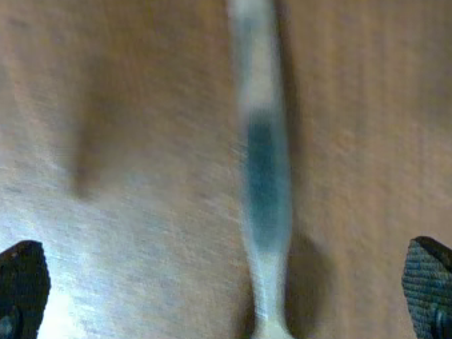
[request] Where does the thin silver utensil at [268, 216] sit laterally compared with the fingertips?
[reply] 1.2 cm right.
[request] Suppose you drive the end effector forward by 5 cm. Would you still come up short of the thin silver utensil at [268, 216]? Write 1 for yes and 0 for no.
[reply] 0
